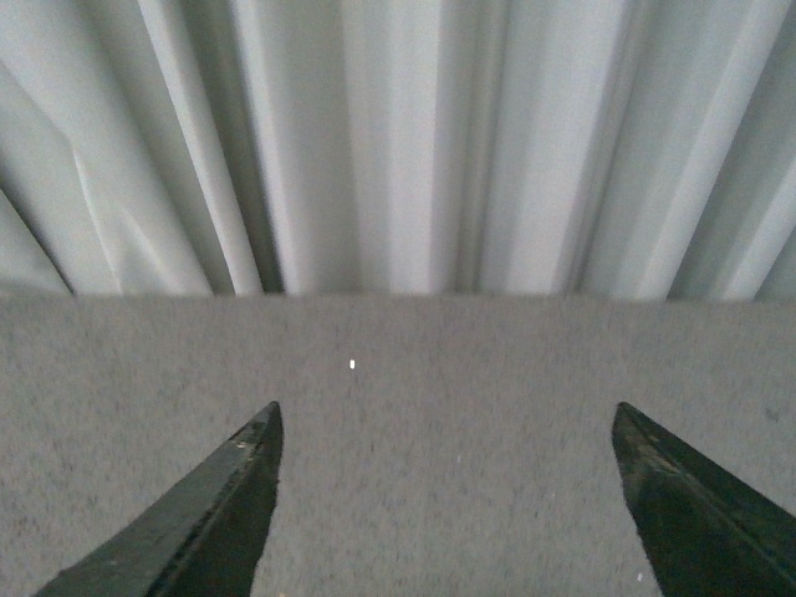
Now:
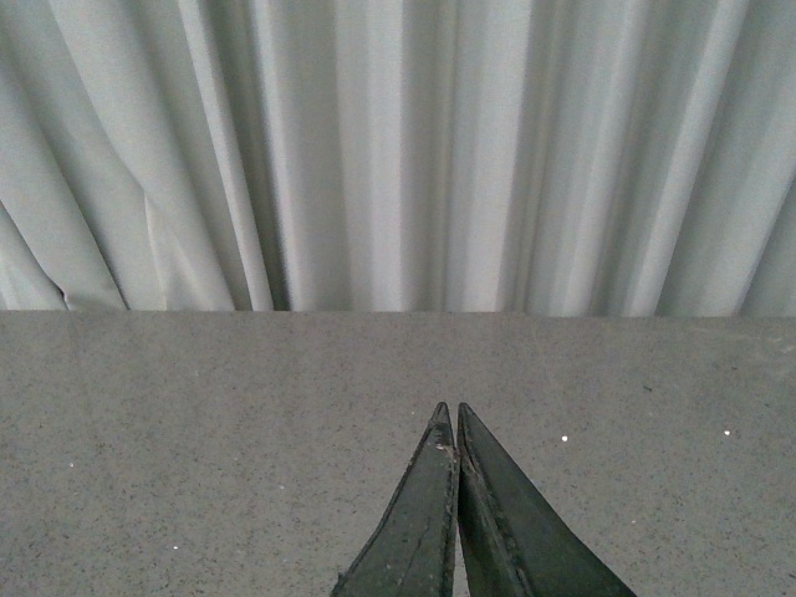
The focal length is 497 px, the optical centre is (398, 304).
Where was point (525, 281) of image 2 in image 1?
[588, 254]
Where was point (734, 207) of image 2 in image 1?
out of view
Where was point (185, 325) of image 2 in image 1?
[146, 318]
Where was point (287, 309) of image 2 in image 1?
[280, 291]
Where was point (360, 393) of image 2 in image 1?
[383, 429]
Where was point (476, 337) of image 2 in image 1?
[532, 336]
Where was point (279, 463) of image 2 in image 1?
[275, 553]
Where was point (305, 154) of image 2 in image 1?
[297, 83]
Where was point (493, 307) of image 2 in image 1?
[547, 293]
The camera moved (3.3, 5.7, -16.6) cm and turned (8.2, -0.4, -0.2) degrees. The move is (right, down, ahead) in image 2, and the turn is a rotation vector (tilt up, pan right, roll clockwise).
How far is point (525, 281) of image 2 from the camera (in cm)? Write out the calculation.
Same point in image 1: (588, 254)
Lens distortion: small
Without the rotation = (588, 254) rotated by (-8.2, 0.4, 0.2) degrees = (591, 326)
Shift in x = 591 - 525 = 66 px
Pixels from centre = 591 - 398 = 193 px
Depth = (focal length · move right - pixels from centre · move ahead) / shift = (497 · 3.3 - 193 · (-16.6)) / 66 = (1640.1 - (-3203.8)) / 66 = 4843.9 / 66 = 73.4 cm
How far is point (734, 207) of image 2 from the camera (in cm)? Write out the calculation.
Same point in image 1: out of view, so can't triangulate
Depth ≈ 61.8 cm
